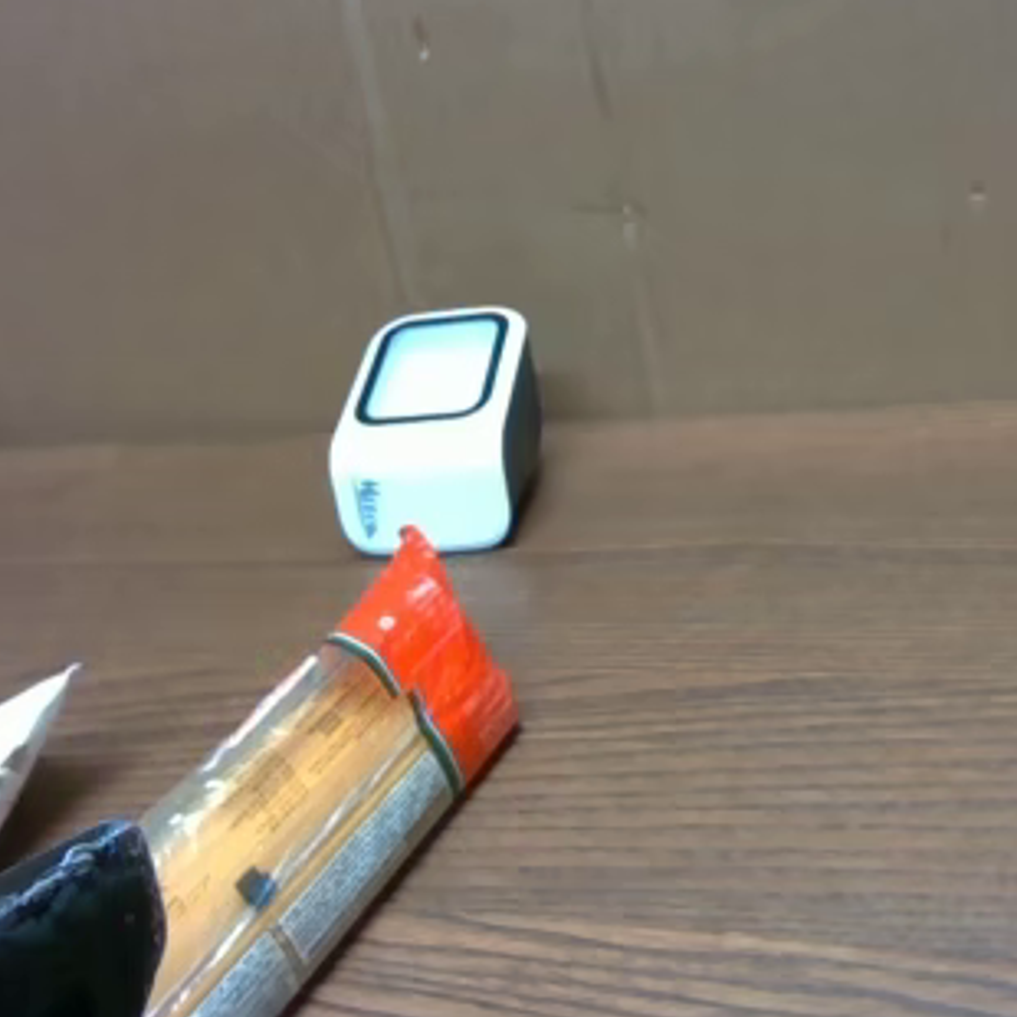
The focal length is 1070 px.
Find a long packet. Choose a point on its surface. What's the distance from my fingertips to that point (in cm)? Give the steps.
Where the fingertips would meet: at (664, 885), depth ≈ 9.5 cm
Long packet: at (316, 798), depth ≈ 30.7 cm
Forward = object depth − fingertip depth = 30.7 − 9.5 = 21.2 cm
Right of the fingertips ≈ -10.1 cm
Down from the fingertips ≈ 5.3 cm
Straight-line distance = √(forward² + right² + down²) = √(21.2² + (-10.1)² + 5.3²) = 24.1 cm
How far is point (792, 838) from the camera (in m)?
0.337
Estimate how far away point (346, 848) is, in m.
0.310
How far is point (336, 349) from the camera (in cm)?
69.8
